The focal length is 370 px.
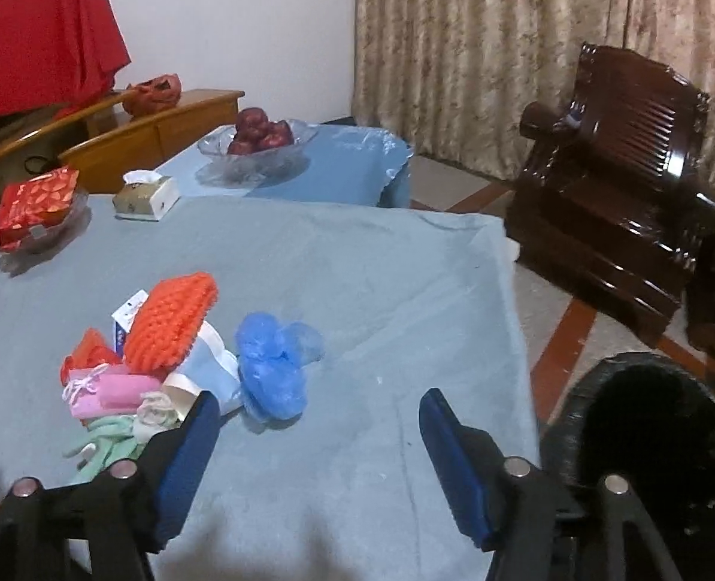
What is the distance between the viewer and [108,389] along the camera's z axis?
24.6cm

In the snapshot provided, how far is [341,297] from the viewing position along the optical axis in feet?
1.514

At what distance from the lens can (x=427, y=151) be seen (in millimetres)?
2359

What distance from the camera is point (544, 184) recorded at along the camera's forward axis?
1.192 m

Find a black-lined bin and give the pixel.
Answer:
(655, 466)

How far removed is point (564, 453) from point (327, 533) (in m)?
0.216

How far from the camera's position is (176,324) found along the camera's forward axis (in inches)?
10.88

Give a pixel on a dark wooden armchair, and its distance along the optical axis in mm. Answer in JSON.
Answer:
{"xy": [619, 179], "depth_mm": 1348}

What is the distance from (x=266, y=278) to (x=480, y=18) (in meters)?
2.132

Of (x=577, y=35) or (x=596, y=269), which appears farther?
(x=577, y=35)

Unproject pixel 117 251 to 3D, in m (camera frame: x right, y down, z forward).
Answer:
(-0.420, -0.072, 0.547)

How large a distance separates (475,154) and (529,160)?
0.978 m

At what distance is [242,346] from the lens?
31.2 centimetres

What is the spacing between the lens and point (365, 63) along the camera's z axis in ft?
7.488

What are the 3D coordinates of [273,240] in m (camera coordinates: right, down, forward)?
(-0.130, -0.078, 0.559)

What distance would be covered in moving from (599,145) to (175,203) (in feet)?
5.738

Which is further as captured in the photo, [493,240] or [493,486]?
[493,240]

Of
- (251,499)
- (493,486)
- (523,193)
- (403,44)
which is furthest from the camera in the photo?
(403,44)

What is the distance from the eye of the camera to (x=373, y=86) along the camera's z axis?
92.13 inches
